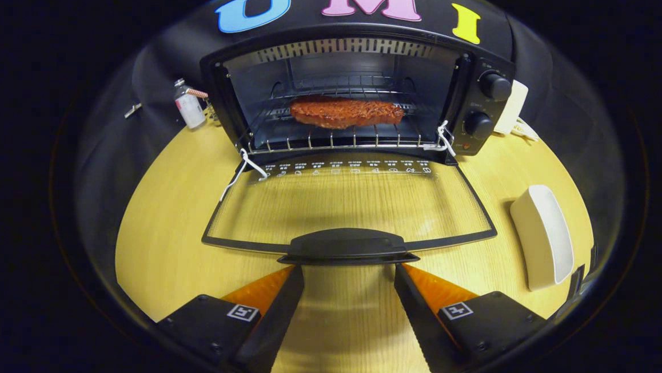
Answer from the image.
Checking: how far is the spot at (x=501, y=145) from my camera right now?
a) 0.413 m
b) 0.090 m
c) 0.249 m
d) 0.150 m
c) 0.249 m

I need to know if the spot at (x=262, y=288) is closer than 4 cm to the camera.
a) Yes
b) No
b) No

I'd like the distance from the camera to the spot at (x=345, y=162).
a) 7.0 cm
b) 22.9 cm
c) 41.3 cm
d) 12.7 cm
b) 22.9 cm

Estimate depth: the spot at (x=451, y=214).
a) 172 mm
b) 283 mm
a) 172 mm

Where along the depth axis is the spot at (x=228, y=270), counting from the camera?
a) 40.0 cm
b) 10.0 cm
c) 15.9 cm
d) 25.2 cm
c) 15.9 cm

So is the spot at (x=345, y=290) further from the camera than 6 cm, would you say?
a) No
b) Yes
b) Yes

